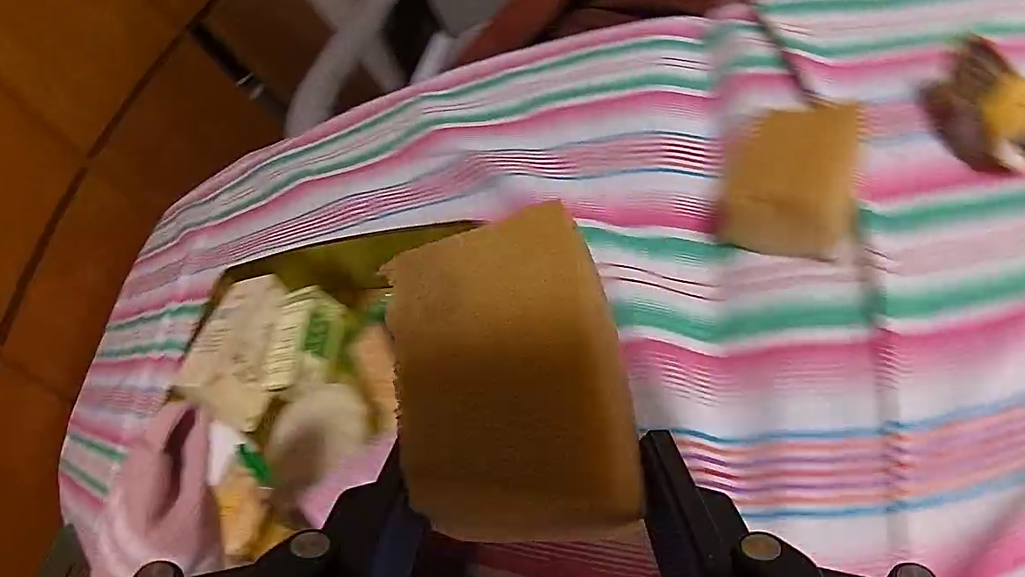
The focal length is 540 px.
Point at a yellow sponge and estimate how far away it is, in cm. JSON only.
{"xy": [518, 436], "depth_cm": 9.8}
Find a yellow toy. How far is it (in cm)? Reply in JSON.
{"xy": [976, 126], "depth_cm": 18.7}
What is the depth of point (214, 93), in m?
0.967
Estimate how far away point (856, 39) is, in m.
0.265
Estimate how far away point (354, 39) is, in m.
0.727
